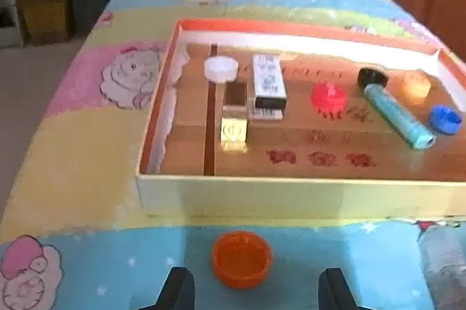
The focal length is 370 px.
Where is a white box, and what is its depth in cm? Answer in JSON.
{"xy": [269, 82], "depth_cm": 30.8}
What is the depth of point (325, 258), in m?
0.206
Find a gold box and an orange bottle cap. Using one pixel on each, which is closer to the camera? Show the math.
Gold box: at (234, 124), depth ≈ 25.2 cm
Orange bottle cap: at (242, 258), depth ≈ 19.2 cm
Depths: 19.2 < 25.2
Closer to the camera: orange bottle cap
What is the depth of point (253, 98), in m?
0.308
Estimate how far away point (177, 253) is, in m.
0.197
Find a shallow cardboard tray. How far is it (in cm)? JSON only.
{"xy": [326, 193], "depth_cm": 20.7}
